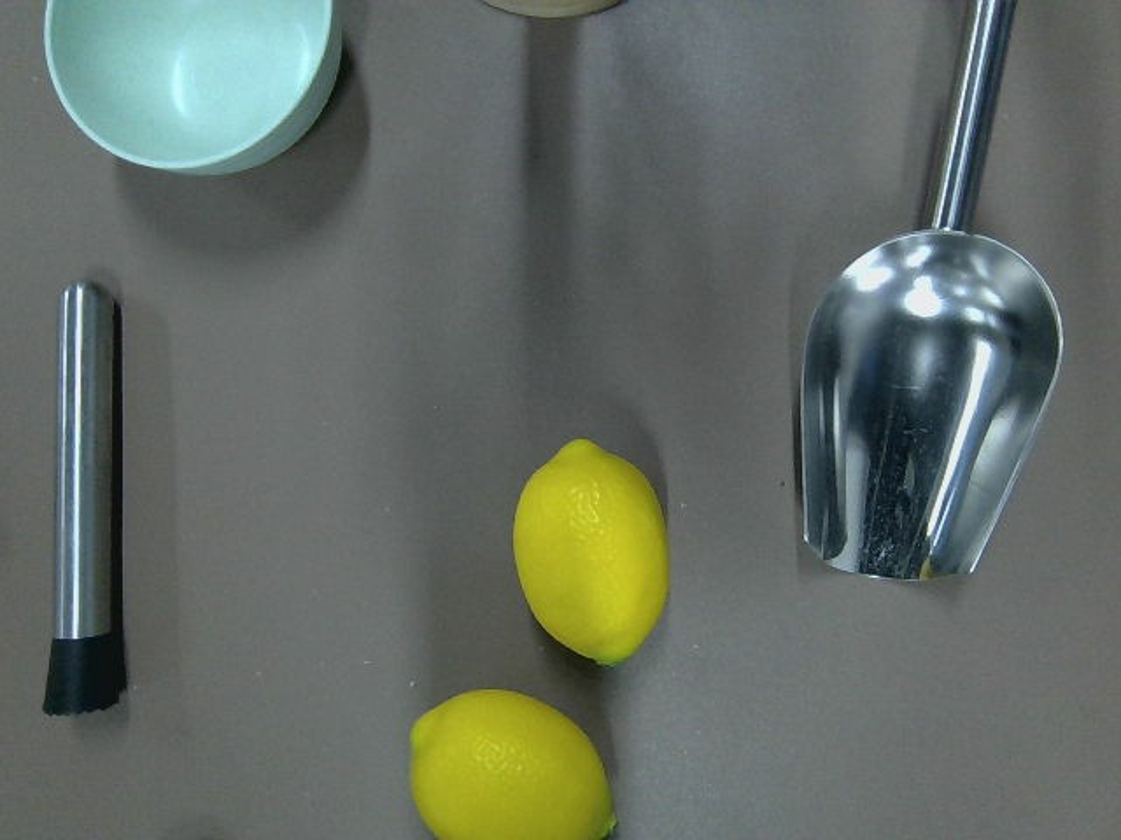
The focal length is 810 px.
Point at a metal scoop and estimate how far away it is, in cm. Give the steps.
Pixel: (936, 336)
Edges: (857, 259), (1061, 334)
Apparent size = sqrt((1061 - 857)^2 + (334 - 259)^2) = 217 px
Actual size: about 8.3 cm
Distance = focal length * actual size / apparent size = 810 * 8.3 / 217 = 31.0 cm
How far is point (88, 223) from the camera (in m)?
0.42
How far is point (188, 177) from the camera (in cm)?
41.0
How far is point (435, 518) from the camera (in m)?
0.39
